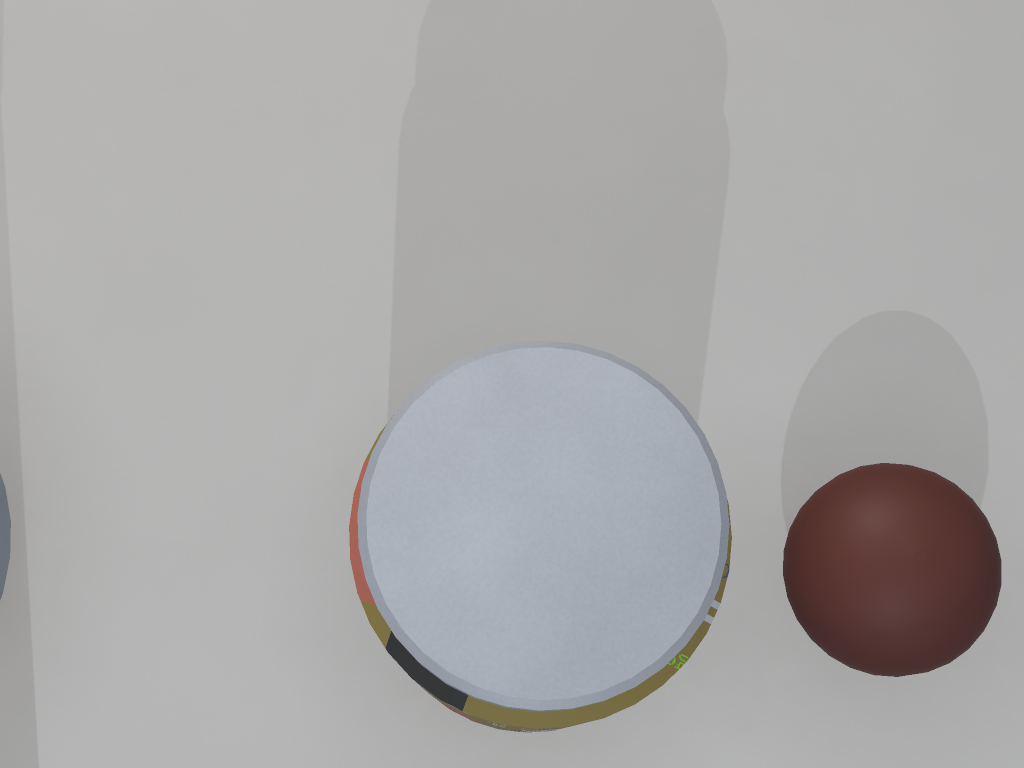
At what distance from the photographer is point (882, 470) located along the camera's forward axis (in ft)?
1.284

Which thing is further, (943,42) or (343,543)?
(943,42)

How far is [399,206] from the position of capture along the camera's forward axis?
451mm

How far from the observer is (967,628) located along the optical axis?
378 millimetres

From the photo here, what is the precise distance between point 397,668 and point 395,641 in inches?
4.03

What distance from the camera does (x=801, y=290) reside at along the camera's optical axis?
1.467ft

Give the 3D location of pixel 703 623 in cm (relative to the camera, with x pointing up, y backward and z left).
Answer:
(-5.2, -32.3, -4.1)

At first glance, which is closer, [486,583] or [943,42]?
[486,583]

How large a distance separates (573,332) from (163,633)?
0.147 metres

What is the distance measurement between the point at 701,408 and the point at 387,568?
0.158 meters

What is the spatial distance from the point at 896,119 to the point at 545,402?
0.665 feet

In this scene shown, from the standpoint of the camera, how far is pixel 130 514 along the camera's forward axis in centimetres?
42.8

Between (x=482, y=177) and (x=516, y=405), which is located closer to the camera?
(x=516, y=405)

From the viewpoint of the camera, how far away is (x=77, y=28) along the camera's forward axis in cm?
46.4

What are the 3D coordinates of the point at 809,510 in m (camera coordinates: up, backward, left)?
(-0.033, -0.394, -0.079)

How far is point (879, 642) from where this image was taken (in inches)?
14.85

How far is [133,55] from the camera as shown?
46.2 centimetres
